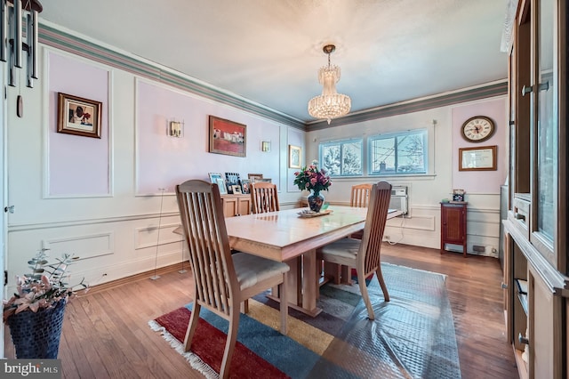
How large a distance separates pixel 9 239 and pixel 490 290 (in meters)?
4.42

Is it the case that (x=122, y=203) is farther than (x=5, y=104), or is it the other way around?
(x=122, y=203)

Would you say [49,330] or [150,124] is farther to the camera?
[150,124]

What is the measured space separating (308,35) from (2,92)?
2243 millimetres

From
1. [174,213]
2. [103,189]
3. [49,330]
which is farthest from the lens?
[174,213]

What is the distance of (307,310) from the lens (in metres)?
1.89

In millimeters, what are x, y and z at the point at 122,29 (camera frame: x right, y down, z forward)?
(-1559, -1533, 2203)

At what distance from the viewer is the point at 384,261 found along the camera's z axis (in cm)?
322

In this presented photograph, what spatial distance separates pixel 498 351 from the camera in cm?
145

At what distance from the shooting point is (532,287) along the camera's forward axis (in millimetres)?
930

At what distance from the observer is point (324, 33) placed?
86.9 inches

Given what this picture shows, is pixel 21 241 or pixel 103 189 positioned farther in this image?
pixel 103 189

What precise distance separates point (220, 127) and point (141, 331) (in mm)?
2758

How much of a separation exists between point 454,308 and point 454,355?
2.25 feet

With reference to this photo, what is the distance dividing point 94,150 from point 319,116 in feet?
8.03

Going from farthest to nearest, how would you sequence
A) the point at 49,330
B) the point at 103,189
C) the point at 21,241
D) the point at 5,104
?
1. the point at 103,189
2. the point at 21,241
3. the point at 5,104
4. the point at 49,330

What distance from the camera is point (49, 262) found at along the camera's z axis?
2.11 meters

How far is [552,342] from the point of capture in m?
0.67

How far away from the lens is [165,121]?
116 inches

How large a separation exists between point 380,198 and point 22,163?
9.99ft

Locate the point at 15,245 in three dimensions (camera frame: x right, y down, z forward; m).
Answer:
(-2.30, 0.48, 1.96)

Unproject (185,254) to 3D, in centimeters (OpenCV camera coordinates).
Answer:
(-134, 88, 310)

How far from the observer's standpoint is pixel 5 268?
1896 mm
